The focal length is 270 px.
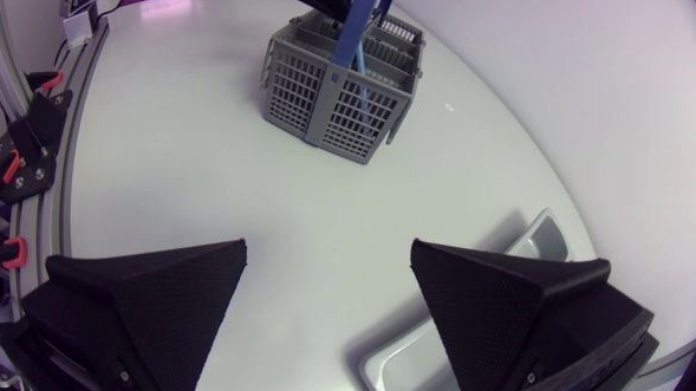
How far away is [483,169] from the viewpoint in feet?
1.36

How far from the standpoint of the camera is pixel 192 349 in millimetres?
59

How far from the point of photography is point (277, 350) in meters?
0.20

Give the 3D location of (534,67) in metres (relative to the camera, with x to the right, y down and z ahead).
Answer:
(0.481, -0.310, 0.503)

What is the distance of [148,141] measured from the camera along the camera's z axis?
24.7 centimetres

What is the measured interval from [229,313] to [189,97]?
27.5 centimetres

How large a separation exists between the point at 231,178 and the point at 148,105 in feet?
0.56

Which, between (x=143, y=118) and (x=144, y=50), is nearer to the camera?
(x=143, y=118)

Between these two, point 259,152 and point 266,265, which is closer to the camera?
point 266,265

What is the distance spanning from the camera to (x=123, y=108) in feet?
0.83

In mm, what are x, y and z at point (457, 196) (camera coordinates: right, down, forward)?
(156, 3, 359)

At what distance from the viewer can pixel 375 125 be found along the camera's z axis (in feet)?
0.89

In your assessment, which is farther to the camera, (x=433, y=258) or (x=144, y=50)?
(x=144, y=50)

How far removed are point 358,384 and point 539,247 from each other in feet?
1.14

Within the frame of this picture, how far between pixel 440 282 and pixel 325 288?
17.6 cm

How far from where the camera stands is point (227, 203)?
0.815 feet

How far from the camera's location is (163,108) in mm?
275

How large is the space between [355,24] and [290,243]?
8.13 inches

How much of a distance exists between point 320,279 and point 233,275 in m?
0.16

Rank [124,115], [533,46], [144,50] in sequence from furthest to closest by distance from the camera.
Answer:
[533,46], [144,50], [124,115]

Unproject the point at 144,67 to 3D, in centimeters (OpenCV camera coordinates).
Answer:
(-31.8, -19.6, 29.6)

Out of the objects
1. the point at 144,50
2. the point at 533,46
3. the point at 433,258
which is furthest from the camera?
the point at 533,46

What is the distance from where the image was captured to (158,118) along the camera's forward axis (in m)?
0.27
